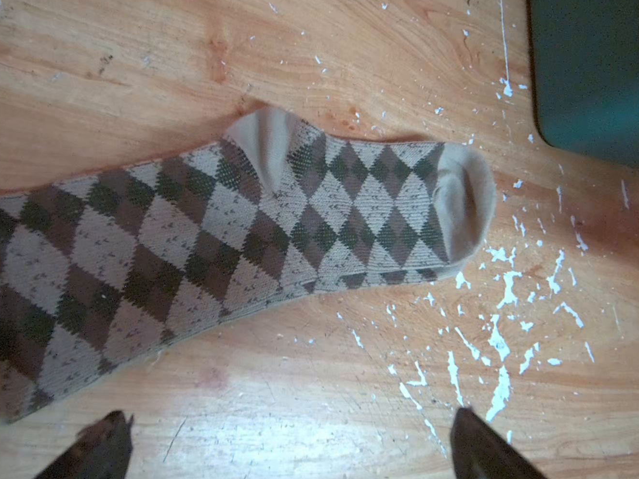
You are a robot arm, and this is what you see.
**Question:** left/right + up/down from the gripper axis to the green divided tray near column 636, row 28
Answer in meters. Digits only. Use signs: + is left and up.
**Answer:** (-0.239, 0.110)

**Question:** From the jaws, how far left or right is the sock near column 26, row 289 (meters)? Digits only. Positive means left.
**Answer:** 0.109

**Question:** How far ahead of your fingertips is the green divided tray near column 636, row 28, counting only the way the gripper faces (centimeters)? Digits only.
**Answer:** 18.9

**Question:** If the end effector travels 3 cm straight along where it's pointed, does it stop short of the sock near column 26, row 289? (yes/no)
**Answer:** Yes.

